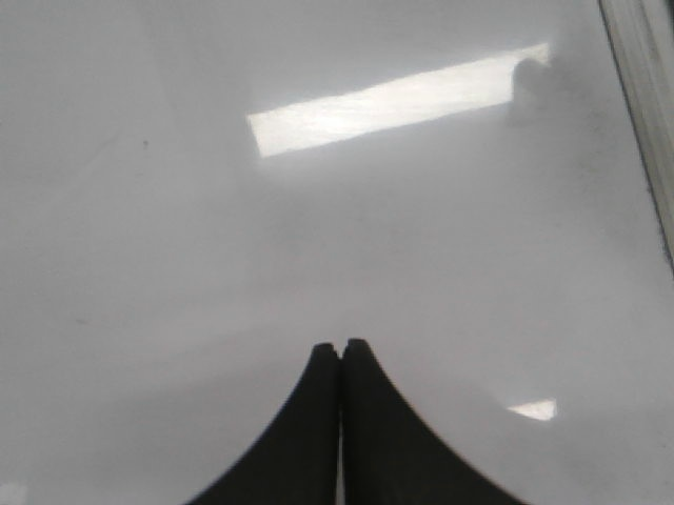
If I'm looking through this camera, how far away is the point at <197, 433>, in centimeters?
17.7 cm.
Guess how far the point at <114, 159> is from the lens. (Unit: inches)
7.6 in.
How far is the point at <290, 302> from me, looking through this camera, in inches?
7.1 in.
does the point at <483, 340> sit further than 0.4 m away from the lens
No.
